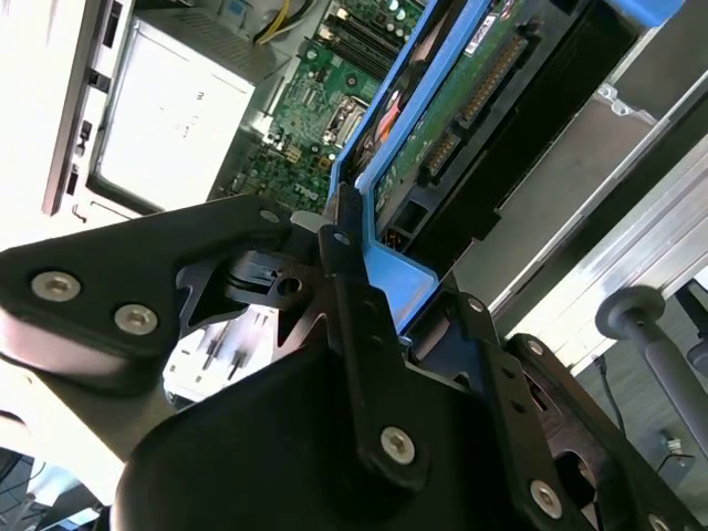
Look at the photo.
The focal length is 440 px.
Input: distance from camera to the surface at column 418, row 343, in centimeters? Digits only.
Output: 13.3
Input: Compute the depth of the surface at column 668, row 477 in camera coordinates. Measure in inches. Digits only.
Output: 76.4
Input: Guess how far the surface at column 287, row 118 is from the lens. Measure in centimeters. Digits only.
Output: 42.9
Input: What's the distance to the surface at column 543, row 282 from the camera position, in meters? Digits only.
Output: 0.330
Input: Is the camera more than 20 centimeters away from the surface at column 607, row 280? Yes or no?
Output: yes
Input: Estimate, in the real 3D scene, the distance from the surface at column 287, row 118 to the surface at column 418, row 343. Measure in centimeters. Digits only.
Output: 34.9
